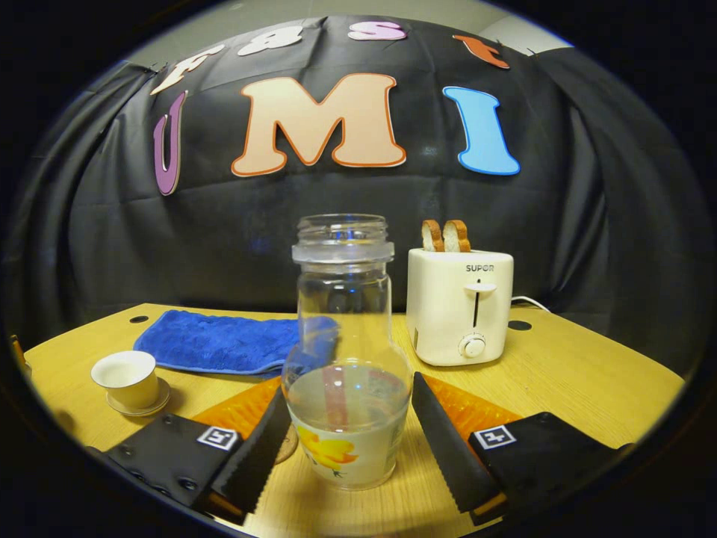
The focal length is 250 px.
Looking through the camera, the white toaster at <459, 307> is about 26.8 cm away.
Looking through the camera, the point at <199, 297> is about 55.4 cm away.
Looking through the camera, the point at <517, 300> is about 51.9 cm away.
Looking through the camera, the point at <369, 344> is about 9.2 cm away.
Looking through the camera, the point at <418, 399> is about 12.1 cm away.
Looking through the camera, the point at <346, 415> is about 8.0 cm away.
